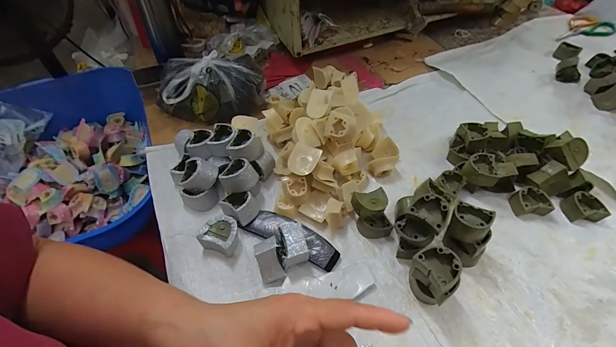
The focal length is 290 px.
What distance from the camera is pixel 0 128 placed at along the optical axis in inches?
28.87

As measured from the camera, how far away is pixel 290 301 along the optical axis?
0.199 m

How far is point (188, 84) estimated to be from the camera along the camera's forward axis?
0.550 metres

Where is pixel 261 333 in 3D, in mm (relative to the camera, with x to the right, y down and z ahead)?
(-29, 101, 183)

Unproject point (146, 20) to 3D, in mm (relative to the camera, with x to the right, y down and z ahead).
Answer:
(-374, -353, 672)

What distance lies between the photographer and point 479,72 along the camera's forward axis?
2.153 ft

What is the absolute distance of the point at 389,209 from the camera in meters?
0.453

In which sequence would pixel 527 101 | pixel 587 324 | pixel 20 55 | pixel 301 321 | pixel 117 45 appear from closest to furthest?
1. pixel 301 321
2. pixel 587 324
3. pixel 527 101
4. pixel 20 55
5. pixel 117 45

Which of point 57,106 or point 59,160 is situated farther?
point 57,106

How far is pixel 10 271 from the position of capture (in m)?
0.218

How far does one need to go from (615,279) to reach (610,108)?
39.6cm

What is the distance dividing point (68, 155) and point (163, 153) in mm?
305

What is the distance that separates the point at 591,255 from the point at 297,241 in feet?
1.291

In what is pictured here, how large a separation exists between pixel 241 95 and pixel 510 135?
486mm

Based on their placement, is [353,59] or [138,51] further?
[138,51]

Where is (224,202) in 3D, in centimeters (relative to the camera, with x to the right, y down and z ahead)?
(-12.3, 4.3, 42.8)

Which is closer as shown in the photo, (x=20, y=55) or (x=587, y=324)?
(x=587, y=324)

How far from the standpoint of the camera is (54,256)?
0.254 meters

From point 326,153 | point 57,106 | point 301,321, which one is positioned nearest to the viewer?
point 301,321

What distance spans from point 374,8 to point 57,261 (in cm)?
86.0

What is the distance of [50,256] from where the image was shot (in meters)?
0.253

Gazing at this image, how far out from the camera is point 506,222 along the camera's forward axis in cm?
43.0

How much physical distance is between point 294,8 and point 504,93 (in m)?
0.474
